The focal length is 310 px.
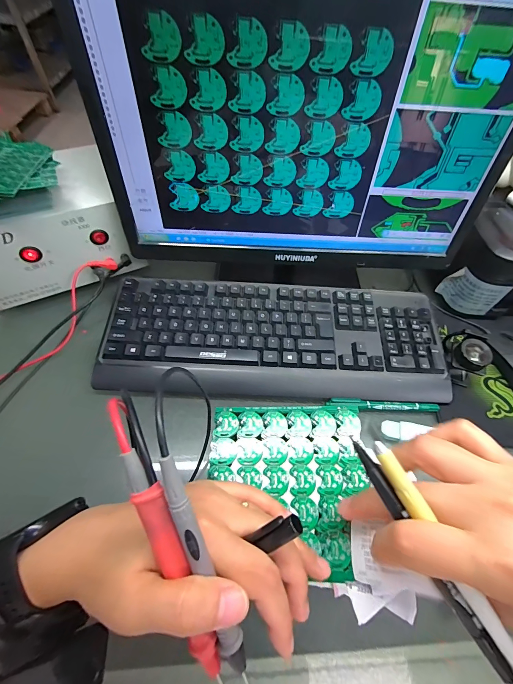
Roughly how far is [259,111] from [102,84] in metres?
0.145

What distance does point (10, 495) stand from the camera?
0.346 meters

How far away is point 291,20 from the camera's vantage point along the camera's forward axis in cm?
25.4

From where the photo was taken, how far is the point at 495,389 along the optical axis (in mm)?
392

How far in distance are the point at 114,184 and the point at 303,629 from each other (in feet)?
1.587

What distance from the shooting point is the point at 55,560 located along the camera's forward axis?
0.172m

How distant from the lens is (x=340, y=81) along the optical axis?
0.281m

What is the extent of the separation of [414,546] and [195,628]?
103mm

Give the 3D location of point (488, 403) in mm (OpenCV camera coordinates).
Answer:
(302, 80, 383)

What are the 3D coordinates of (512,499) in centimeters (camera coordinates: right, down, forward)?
(12.1, 7.4, 13.8)

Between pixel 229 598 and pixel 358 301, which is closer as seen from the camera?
pixel 229 598

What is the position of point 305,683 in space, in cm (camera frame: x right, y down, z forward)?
(4.0, 27.5, 24.2)

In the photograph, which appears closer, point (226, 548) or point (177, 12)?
point (226, 548)

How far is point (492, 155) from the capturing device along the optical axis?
321 millimetres

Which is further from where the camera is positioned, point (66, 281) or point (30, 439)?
point (66, 281)

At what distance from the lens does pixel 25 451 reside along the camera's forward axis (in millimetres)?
359

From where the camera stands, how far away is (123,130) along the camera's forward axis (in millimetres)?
315

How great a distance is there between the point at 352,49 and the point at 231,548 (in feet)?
1.281

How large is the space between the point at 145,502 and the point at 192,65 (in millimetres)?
348

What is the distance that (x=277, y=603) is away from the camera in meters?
0.158

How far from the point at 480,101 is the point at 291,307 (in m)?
0.279

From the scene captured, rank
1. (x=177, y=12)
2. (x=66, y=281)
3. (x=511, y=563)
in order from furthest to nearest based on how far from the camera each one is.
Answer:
1. (x=66, y=281)
2. (x=177, y=12)
3. (x=511, y=563)

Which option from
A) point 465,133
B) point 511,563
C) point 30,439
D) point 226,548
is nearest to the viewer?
point 511,563
